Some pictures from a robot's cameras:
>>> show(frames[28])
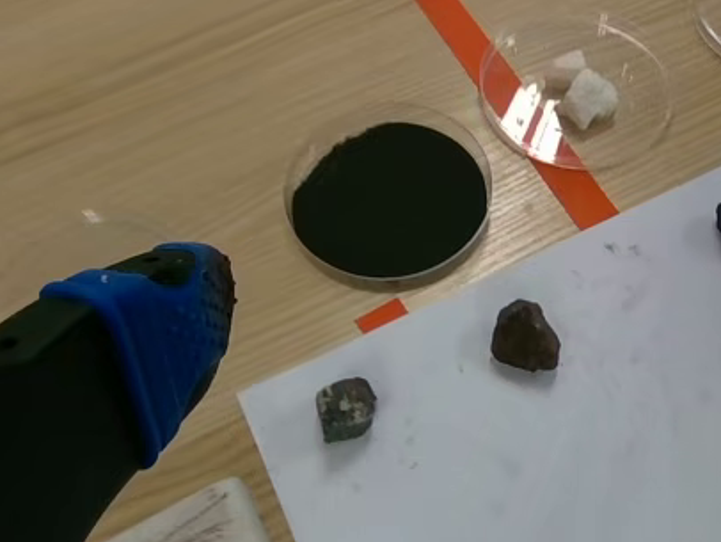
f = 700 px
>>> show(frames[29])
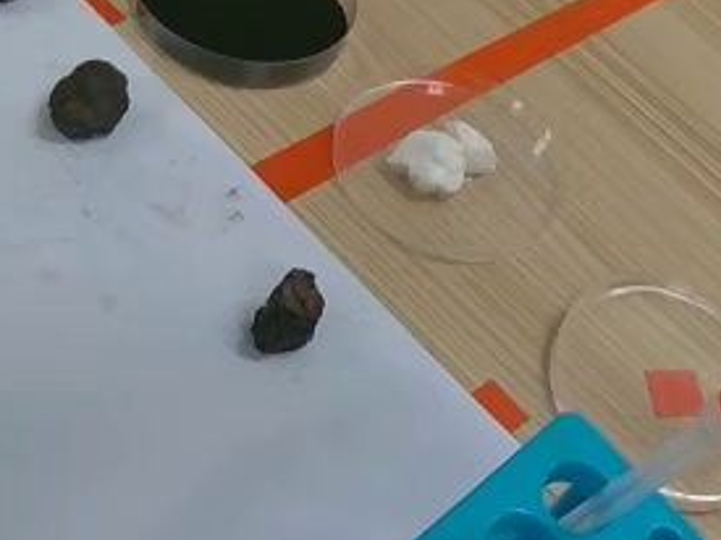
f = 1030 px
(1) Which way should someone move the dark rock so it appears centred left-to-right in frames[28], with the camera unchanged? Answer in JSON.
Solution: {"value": "left"}
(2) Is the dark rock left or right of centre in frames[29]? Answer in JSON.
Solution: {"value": "left"}
